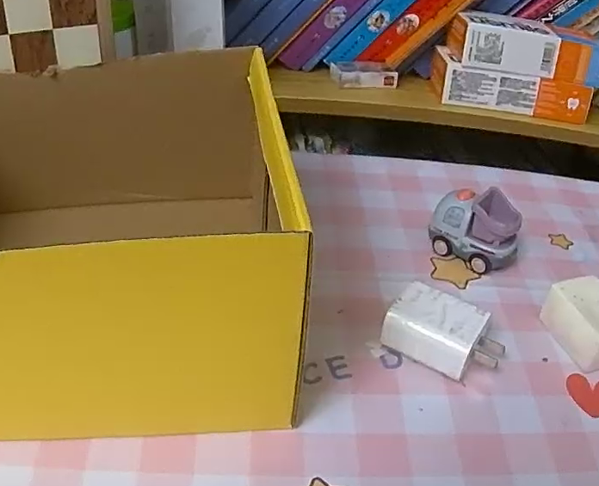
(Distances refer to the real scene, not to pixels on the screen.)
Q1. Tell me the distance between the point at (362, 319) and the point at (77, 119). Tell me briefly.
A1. Roughly 9.1 inches in a straight line.

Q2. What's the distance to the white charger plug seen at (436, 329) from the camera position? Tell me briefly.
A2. That's 13.3 inches.

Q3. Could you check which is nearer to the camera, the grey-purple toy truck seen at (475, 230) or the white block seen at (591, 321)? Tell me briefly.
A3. That's the white block.

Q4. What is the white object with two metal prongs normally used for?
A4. Charging electronic devices

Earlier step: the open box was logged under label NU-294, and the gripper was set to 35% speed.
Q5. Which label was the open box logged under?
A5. NU-294

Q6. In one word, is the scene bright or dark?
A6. Bright

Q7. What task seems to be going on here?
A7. Probably putting small items into a box

